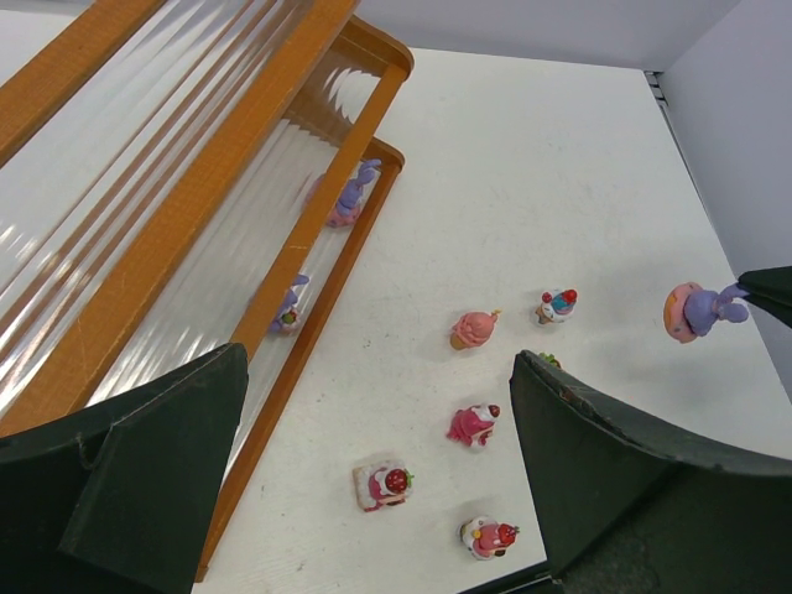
Tell me the sideways distance I'd have to cover to line up with the purple bunny toy seen at (287, 318). Measure in meters. Round it. Answer: 0.10 to the left
If we only count the gripper's forward direction, how far is the purple bunny toy seen at (287, 318) from the fingertips? Measure in meters. Round it. Answer: 0.21
